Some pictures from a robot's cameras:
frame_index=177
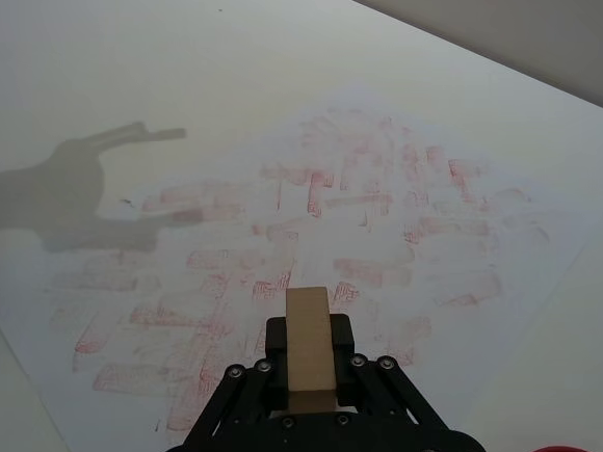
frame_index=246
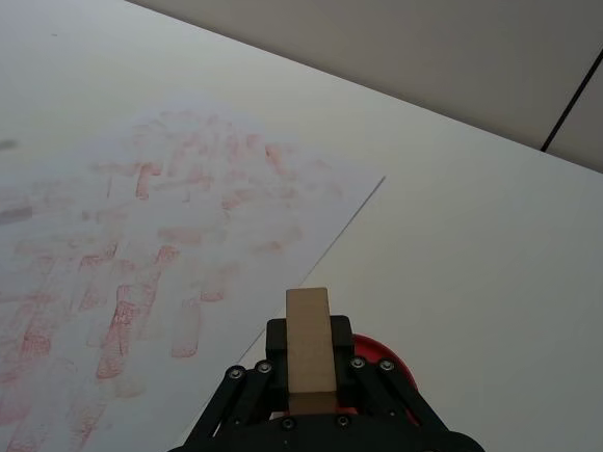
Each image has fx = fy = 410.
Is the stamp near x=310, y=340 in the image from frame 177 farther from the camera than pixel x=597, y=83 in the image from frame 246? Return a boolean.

false

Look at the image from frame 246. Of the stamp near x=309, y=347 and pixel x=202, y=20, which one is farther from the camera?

pixel x=202, y=20

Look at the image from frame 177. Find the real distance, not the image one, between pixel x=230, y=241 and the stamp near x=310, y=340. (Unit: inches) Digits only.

3.6

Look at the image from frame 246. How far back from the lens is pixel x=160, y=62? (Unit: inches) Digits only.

16.7

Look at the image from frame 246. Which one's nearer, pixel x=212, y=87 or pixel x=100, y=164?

pixel x=100, y=164

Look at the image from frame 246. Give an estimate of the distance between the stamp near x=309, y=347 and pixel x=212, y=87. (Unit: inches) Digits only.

12.6

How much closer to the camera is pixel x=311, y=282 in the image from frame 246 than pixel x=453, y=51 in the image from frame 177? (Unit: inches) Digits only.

5.6

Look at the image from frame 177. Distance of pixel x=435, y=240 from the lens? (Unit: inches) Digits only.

9.6

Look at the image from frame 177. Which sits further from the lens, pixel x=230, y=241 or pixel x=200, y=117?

pixel x=200, y=117

